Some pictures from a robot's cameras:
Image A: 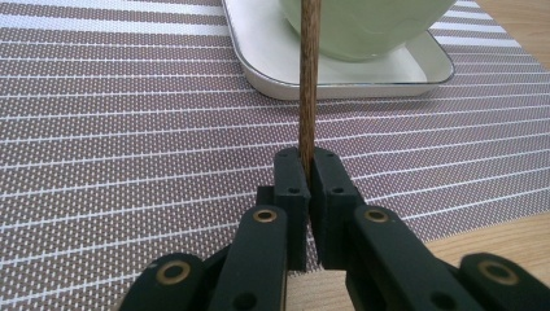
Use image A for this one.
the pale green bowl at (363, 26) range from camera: 153 millimeters
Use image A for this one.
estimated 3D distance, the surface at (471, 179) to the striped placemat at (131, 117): 190 millimeters
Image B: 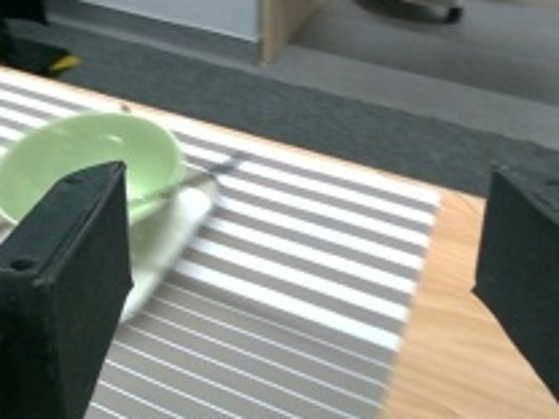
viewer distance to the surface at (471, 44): 1788 millimeters
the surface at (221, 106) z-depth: 1526 millimeters
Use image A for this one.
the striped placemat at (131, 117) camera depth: 136 millimeters
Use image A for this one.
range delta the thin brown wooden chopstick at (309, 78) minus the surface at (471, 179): -72 millimeters
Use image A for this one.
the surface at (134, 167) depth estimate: 122 millimeters
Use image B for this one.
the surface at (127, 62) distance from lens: 1675 millimeters
